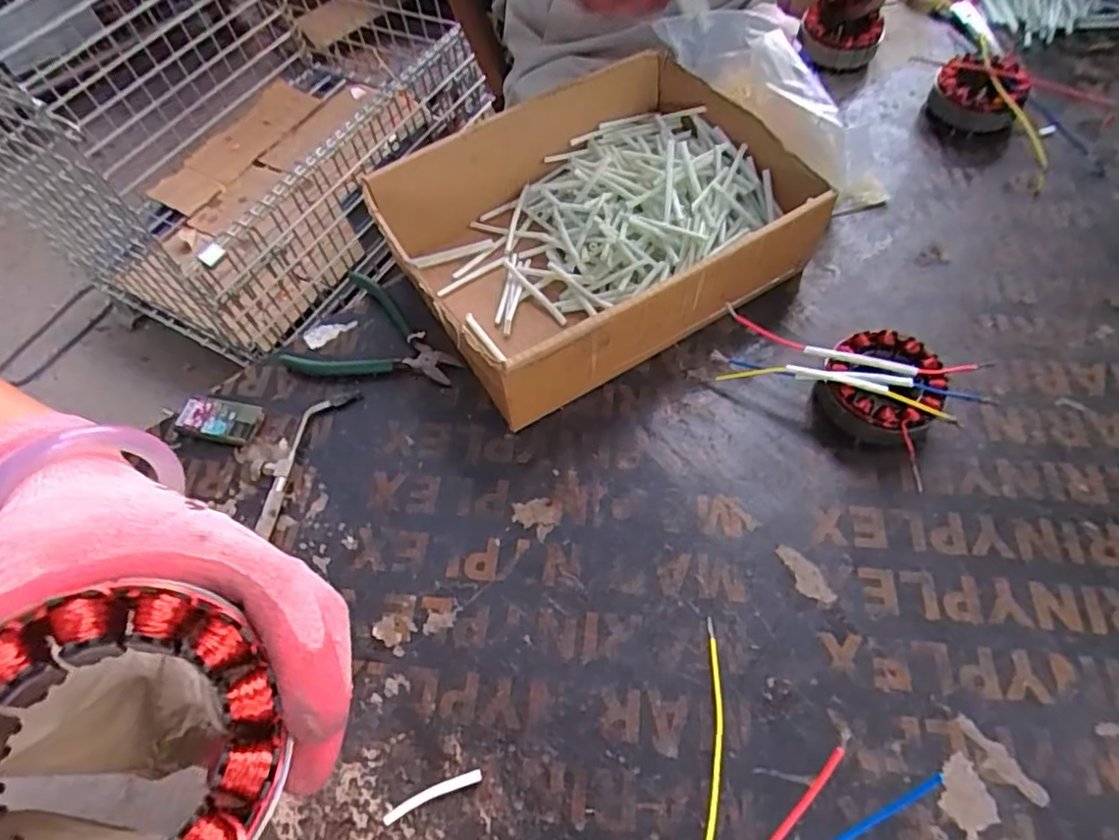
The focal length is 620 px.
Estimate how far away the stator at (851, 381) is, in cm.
49.1
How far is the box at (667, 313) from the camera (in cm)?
55.6
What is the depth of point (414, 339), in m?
0.541
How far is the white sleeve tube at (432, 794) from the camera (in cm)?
38.1
